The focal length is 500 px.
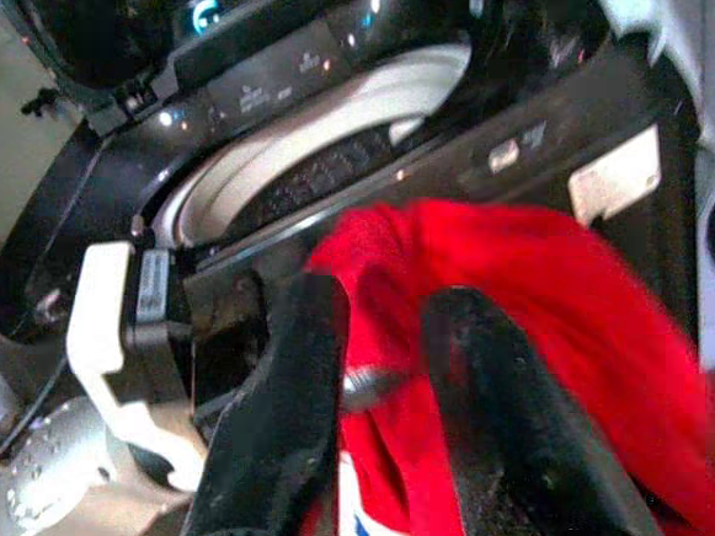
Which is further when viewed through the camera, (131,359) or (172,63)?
(172,63)

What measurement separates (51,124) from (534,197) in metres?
1.03

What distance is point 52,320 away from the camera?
0.38 m

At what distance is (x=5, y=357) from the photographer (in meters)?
0.35

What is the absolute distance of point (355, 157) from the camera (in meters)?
0.71

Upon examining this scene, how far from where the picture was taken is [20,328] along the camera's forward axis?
37.2 cm

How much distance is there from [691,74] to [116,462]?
1.277 ft

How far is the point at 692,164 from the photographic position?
350 mm

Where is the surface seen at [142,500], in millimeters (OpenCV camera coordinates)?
(-90, 97, 206)

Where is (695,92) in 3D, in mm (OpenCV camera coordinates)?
(222, -115, 329)

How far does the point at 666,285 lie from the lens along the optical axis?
1.306 ft

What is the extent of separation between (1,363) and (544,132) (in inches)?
16.01

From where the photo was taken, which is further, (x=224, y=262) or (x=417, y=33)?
(x=417, y=33)

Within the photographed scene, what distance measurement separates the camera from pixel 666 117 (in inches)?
12.80

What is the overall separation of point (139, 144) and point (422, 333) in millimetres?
602

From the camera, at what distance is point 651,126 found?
32.4 centimetres
